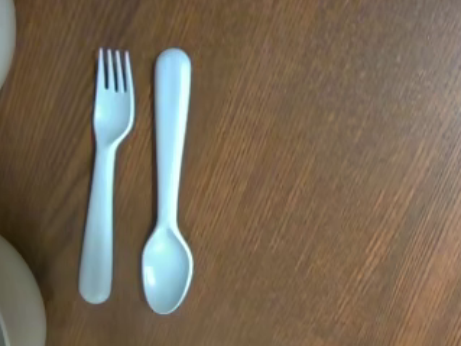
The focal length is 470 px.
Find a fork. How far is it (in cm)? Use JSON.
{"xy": [113, 119], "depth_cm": 29.0}
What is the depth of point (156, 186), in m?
0.296
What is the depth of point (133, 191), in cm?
30.0
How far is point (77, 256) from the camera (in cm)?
31.3
